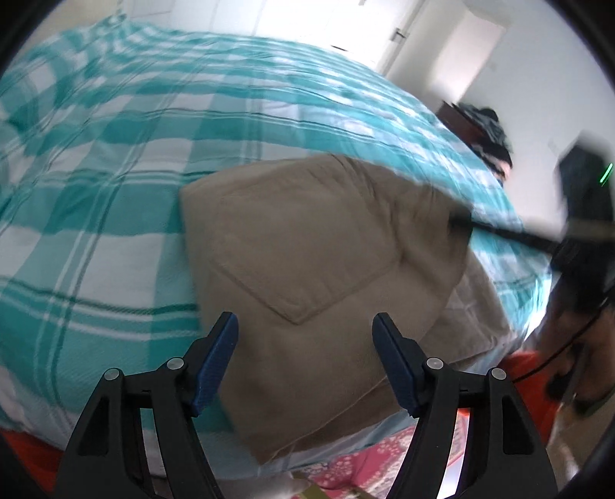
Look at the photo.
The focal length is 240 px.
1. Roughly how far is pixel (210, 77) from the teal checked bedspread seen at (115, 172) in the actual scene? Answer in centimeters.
roughly 37.6 centimeters
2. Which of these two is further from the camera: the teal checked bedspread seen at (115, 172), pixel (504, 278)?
It's pixel (504, 278).
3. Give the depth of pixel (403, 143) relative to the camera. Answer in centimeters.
Roughly 48.0 centimeters.
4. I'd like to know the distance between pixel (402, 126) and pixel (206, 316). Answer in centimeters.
Roughly 67.3 centimeters.
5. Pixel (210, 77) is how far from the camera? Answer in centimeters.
About 41.2 centimeters.
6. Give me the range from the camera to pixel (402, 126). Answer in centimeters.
Looks like 55.7 centimeters.
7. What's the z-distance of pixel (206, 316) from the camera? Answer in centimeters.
It's roughly 14.4 centimeters from the lens.
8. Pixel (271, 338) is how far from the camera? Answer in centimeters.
Pixel (271, 338) sits about 13.6 centimeters away.
